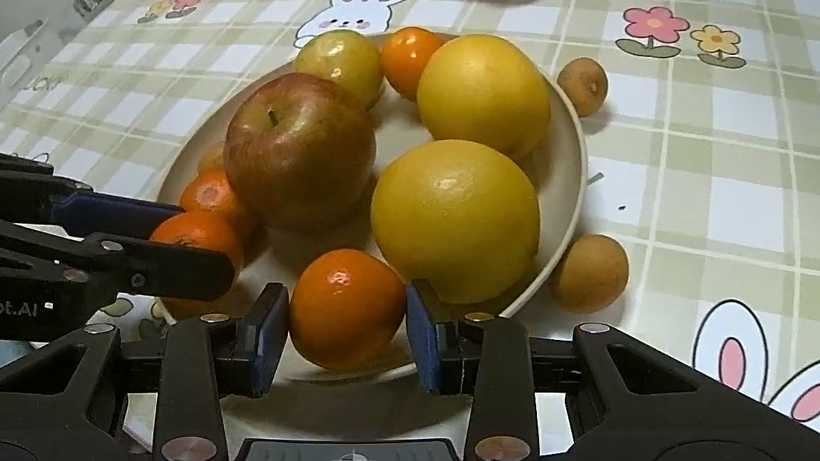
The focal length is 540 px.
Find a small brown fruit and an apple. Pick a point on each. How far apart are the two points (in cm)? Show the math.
Small brown fruit: at (583, 81), depth: about 23.7 cm
Apple: at (298, 155), depth: about 20.5 cm
Gap across the image: about 13.7 cm
Depth gap = 23.7 - 20.5 = 3.2 cm
Total distance = sqrt(gap across the image^2 + depth gap^2) = sqrt(13.7^2 + 3.2^2) = 14.1 cm
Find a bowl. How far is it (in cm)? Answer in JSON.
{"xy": [555, 164], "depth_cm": 22.3}
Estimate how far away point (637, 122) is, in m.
0.240
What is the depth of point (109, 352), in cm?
7.9
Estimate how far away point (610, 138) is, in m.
0.239
